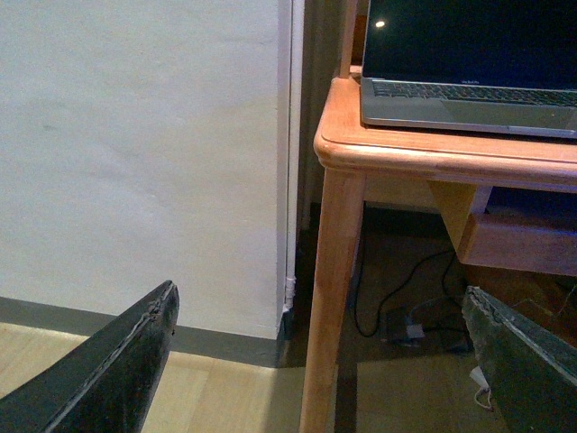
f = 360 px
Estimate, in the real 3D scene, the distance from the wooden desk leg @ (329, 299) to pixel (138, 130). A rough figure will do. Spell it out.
four hundred eighty-four millimetres
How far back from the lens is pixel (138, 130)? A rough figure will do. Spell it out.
six hundred sixty-six millimetres
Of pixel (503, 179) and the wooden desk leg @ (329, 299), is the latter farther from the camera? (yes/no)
yes
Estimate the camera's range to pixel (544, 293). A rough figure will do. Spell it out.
one thousand one hundred five millimetres
